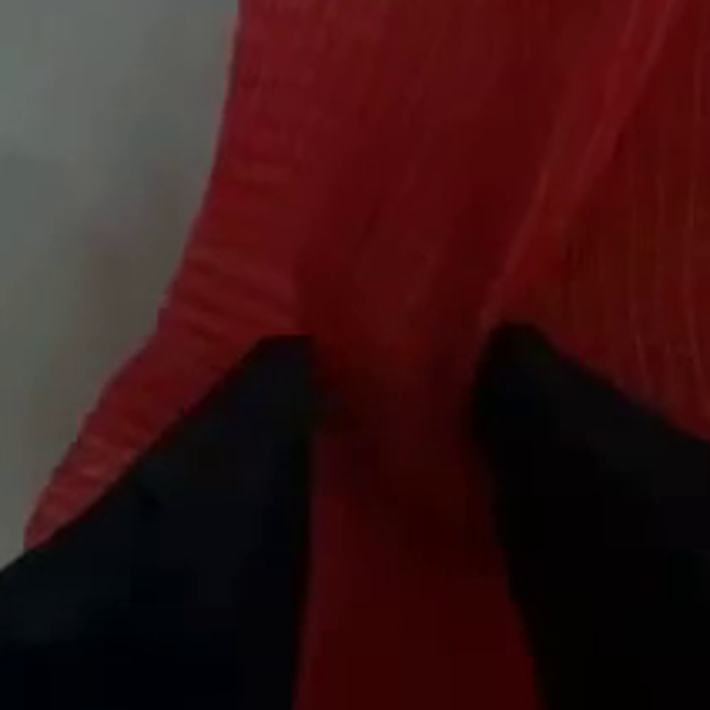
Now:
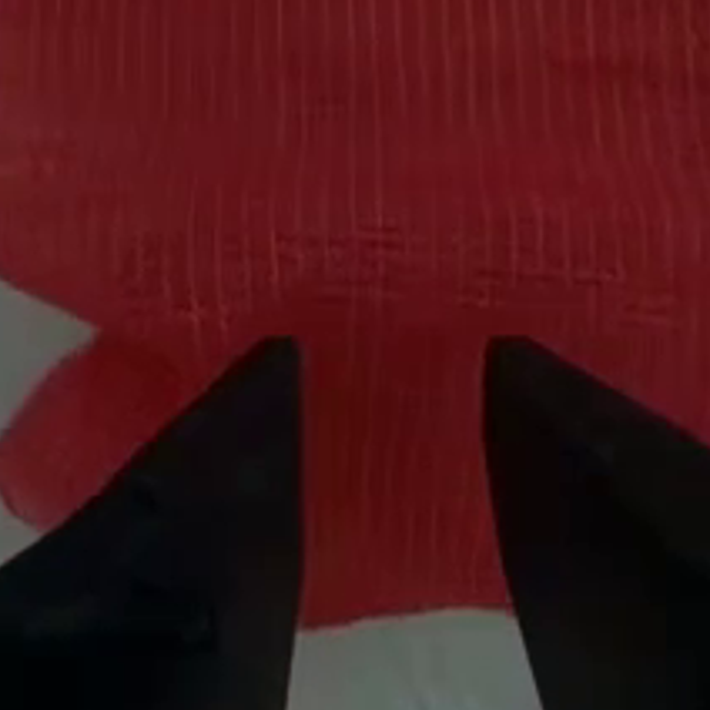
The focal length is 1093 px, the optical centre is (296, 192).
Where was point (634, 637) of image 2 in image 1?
on the gripper
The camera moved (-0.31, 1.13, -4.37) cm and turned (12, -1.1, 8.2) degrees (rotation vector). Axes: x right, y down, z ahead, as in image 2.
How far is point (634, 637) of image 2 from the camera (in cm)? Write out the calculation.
Match in image 1: it moves with the camera, so can't triangulate
Depth by eye ≈ 7.1 cm
